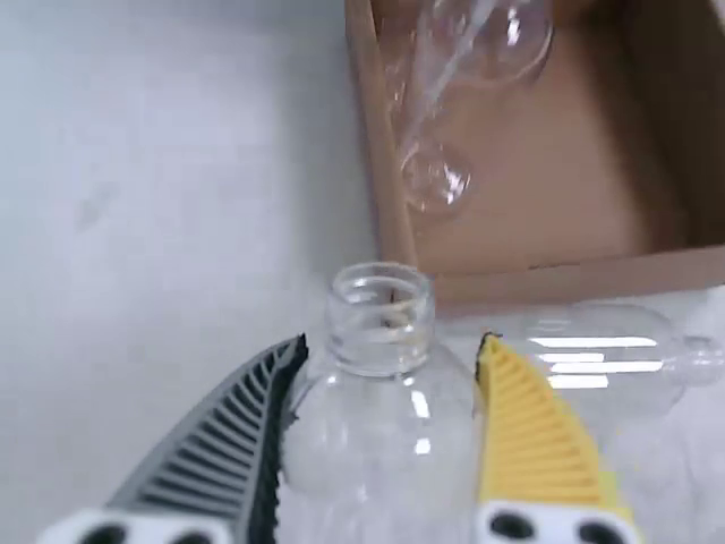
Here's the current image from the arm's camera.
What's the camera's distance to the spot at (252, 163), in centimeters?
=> about 24.8 centimeters
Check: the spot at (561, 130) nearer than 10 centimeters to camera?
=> no
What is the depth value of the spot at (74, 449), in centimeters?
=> about 19.1 centimeters
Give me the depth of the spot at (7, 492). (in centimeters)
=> about 18.3 centimeters
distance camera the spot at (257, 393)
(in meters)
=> about 0.103 meters
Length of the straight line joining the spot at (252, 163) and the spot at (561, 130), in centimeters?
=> about 15.9 centimeters
